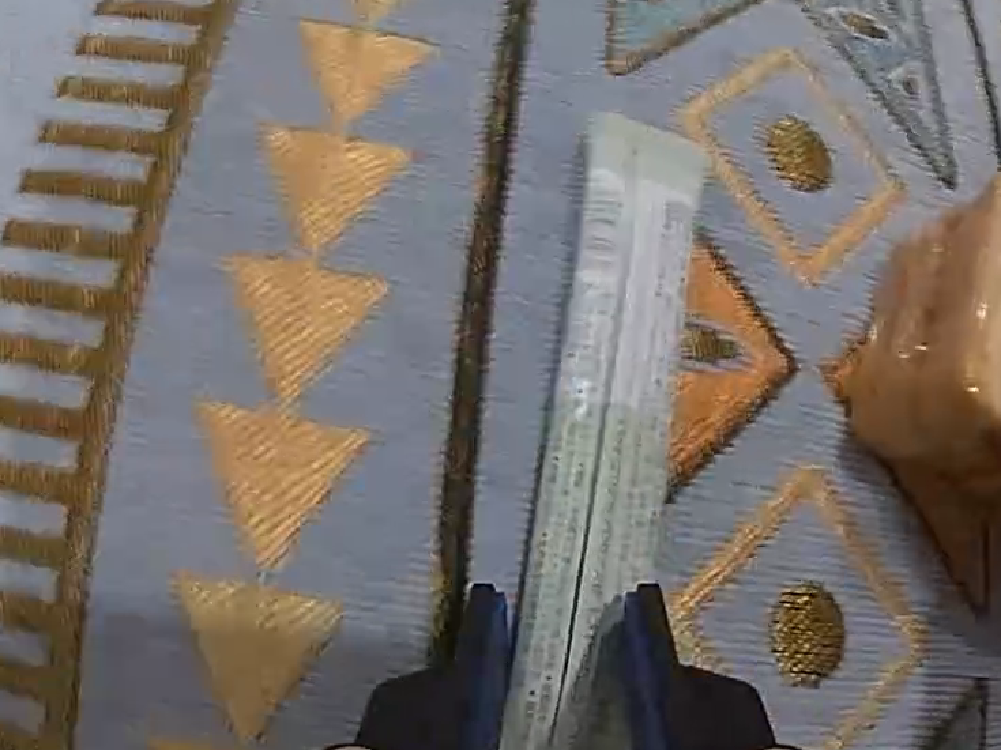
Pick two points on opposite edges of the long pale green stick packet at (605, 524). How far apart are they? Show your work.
Actual span ≈ 2.1 cm
Edges: (533, 516), (659, 531)
Span in the image = √((659 - 533)² + (531 - 516)²) = 127 px
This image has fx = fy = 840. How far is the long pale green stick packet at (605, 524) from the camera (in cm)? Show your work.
Depth = focal length · actual span / span in the image = 840 · 2.1 / 127 = 13.9 cm
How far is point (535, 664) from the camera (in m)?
0.128
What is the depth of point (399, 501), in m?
0.131
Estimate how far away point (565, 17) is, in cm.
16.6
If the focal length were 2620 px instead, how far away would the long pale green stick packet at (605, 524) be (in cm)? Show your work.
Depth = focal length · actual span / span in the image = 2620 · 2.1 / 127 = 43.3 cm
